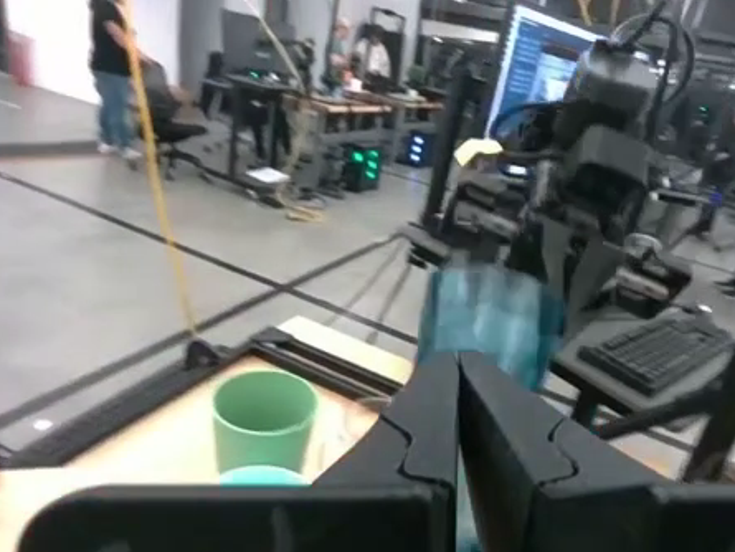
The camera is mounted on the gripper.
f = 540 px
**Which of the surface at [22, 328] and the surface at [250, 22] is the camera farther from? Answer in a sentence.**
Of the surface at [22, 328] and the surface at [250, 22], the camera is farther from the surface at [250, 22].

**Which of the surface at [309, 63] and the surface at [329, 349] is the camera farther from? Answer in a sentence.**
Of the surface at [309, 63] and the surface at [329, 349], the camera is farther from the surface at [309, 63].

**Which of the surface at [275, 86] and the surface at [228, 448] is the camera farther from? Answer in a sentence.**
Of the surface at [275, 86] and the surface at [228, 448], the camera is farther from the surface at [275, 86].

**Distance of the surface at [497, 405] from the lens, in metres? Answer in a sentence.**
Looking through the camera, the surface at [497, 405] is about 0.08 m away.

